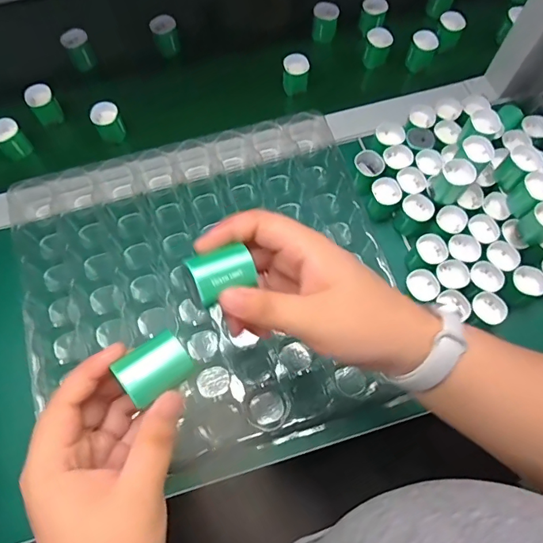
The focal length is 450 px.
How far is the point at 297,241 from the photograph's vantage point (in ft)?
0.854

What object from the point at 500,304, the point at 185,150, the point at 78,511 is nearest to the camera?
the point at 78,511

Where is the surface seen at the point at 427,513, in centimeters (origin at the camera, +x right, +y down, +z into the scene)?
(7.9, 12.3, 22.6)

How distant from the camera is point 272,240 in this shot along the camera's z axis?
26.2cm

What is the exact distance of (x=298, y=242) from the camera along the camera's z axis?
0.260 m

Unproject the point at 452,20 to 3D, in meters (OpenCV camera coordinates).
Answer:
(0.219, -0.304, 0.553)

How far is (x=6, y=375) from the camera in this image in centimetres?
47.3

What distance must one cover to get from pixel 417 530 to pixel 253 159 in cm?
36.9

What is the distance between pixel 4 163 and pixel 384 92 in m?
0.501

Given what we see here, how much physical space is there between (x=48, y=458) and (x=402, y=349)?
0.191 metres

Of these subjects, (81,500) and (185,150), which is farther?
(185,150)

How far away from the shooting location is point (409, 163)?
1.550 ft

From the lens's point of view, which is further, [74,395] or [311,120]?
[311,120]

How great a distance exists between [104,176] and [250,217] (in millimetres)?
249

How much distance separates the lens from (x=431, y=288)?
1.386ft

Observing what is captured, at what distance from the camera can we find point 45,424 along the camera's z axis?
8.74 inches

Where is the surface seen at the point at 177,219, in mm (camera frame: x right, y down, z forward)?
(-100, -56, 480)

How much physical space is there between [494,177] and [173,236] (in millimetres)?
332

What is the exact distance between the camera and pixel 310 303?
0.243 meters

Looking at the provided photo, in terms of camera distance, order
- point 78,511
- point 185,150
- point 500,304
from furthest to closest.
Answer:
point 185,150, point 500,304, point 78,511

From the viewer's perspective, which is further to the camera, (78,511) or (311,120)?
(311,120)

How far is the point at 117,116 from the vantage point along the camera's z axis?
0.501m
